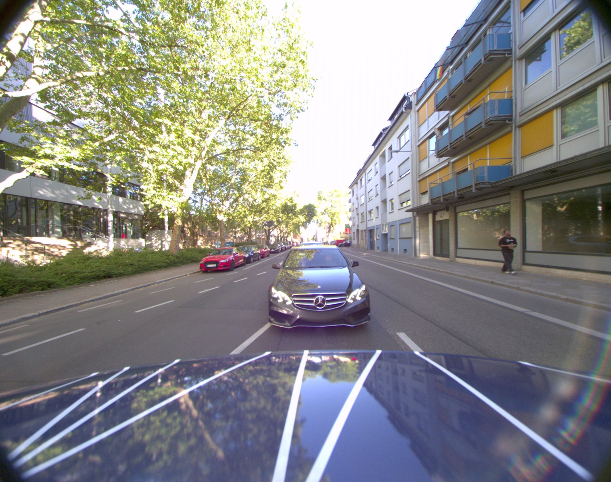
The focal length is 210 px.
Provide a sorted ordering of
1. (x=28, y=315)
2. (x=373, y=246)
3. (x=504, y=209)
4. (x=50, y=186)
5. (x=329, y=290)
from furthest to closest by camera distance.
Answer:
(x=373, y=246)
(x=50, y=186)
(x=504, y=209)
(x=28, y=315)
(x=329, y=290)

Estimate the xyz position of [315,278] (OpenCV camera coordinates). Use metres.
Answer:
(0.18, 0.70, 4.34)

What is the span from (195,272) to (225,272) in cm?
182

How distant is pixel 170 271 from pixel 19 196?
14172mm

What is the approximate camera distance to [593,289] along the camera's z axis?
619 cm

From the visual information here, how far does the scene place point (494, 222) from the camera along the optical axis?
501 inches

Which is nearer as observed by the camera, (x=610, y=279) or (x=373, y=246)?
(x=610, y=279)

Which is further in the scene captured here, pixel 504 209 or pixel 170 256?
pixel 170 256

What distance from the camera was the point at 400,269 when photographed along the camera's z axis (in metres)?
12.5

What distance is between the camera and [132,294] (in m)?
8.00

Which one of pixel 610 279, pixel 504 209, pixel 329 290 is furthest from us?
pixel 504 209

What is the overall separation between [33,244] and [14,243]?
0.69m

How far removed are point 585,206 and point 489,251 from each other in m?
8.28

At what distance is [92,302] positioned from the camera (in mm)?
6723

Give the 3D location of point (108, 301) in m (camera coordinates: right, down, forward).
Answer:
(-6.51, 1.92, 7.06)

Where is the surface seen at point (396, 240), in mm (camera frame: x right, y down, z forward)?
(8997, -285, 21567)

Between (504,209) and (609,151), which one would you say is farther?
(504,209)

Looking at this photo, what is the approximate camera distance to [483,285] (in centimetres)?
784

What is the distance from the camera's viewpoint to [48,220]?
17895mm

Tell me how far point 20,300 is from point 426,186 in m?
20.7

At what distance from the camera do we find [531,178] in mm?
7357

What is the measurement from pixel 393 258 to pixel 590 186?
11.9 meters

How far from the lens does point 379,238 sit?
2743 centimetres
